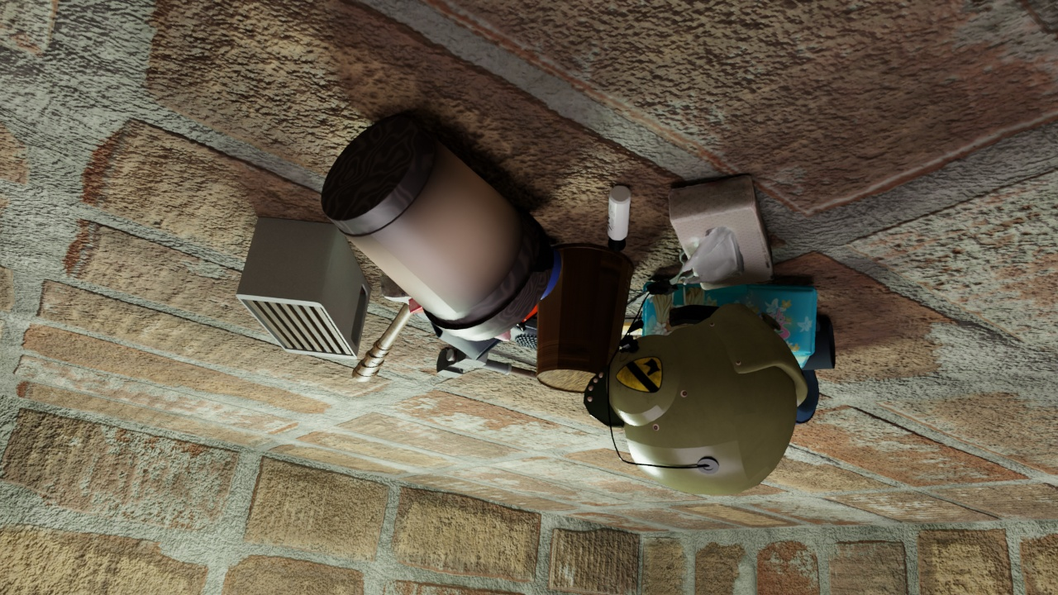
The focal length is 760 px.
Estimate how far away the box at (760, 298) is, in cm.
105.3
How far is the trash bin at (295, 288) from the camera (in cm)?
110.0
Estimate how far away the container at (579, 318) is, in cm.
101.1
